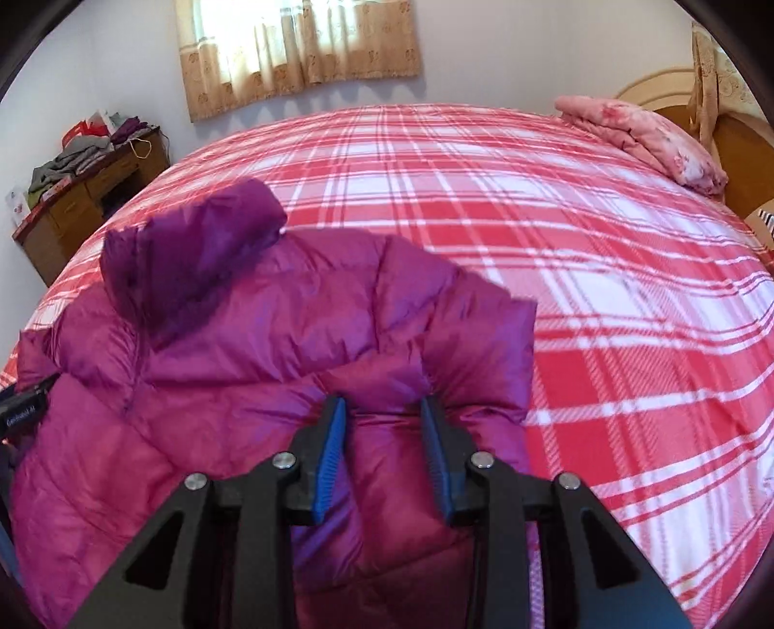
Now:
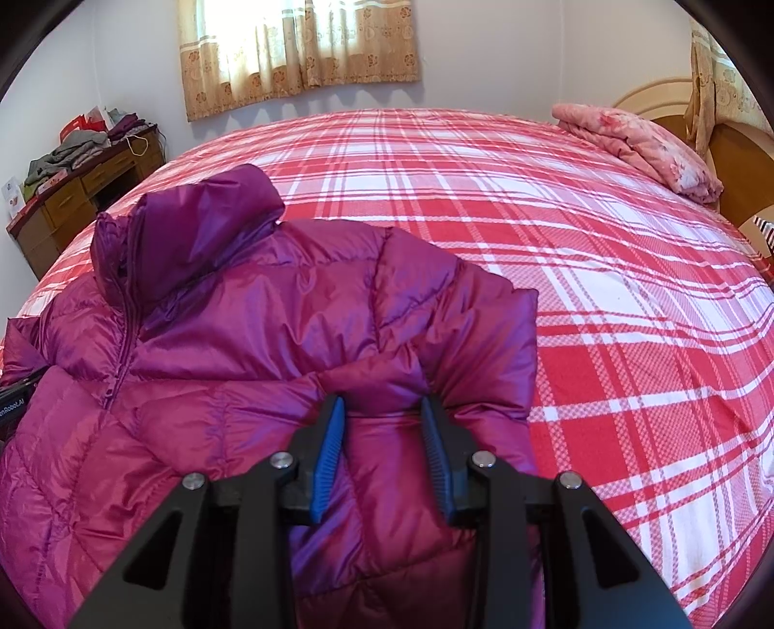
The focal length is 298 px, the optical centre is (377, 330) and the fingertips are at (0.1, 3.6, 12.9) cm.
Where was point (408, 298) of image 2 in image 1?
[407, 304]
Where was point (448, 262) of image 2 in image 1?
[446, 269]
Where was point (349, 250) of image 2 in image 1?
[351, 258]
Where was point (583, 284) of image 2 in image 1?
[581, 286]
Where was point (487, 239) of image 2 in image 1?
[487, 242]
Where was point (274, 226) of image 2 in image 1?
[277, 235]
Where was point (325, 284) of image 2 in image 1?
[328, 291]
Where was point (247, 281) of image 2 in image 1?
[252, 291]
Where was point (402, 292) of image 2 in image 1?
[401, 298]
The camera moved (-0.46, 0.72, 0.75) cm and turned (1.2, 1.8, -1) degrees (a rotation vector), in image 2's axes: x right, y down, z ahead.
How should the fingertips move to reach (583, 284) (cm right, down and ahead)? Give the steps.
Same point in image 1: (581, 286)
Lens distortion: too large to triangulate
Estimated depth ≈ 16.4 cm
Right of the camera ≈ 13.9 cm
Down from the camera ≈ -3.1 cm
From the fingertips = (right, down, depth) − fingertips = (13.9, -3.1, 16.4) − (0.1, 3.6, 12.9) = (13.8, -6.7, 3.5) cm
Between the fingers? no
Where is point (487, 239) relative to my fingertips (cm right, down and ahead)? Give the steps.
Same point in image 1: (487, 242)
Lens distortion: too large to triangulate
Estimated depth ≈ 20.4 cm
Right of the camera ≈ 8.2 cm
Down from the camera ≈ -6.8 cm
From the fingertips = (right, down, depth) − fingertips = (8.2, -6.8, 20.4) − (0.1, 3.6, 12.9) = (8.1, -10.4, 7.5) cm
Between the fingers? no
